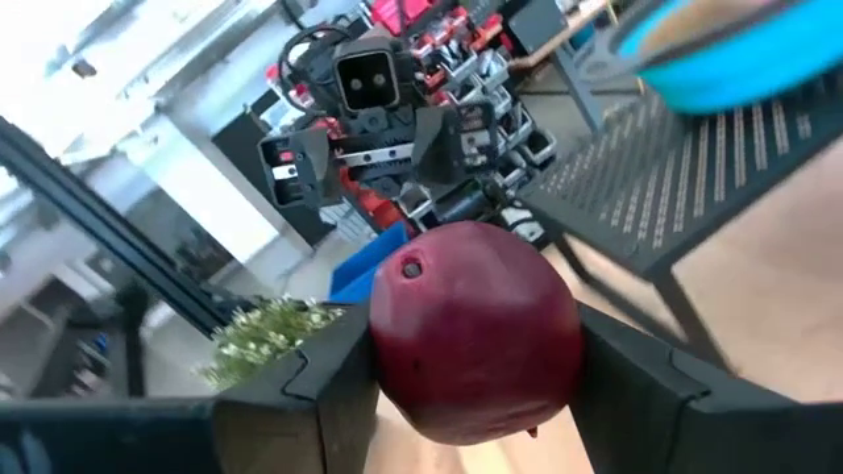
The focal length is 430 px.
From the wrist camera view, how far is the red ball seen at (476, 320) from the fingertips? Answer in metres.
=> 0.031 metres
